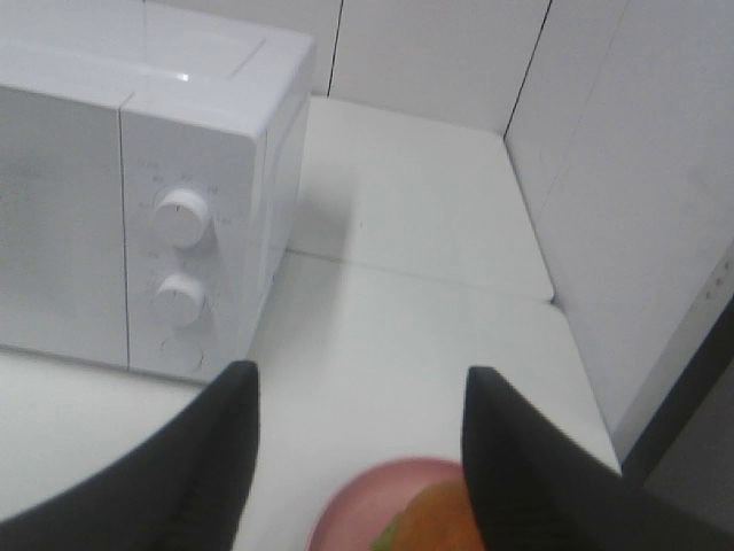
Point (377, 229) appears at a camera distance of 31 in.
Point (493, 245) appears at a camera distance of 31 in.
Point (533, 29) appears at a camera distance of 39 in.
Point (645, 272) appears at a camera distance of 21 in.
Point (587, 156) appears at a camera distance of 28 in.
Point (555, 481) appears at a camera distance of 3 in.
